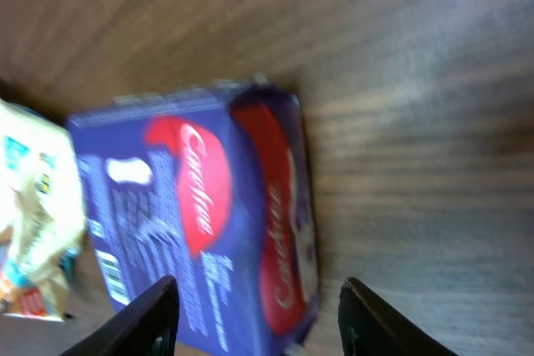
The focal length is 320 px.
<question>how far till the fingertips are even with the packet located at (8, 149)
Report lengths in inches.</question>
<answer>~6.5 in</answer>
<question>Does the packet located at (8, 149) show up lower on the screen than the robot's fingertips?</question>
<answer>no</answer>
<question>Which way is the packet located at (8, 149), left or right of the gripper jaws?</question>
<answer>left</answer>
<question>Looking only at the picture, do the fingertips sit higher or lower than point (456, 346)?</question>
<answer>higher</answer>
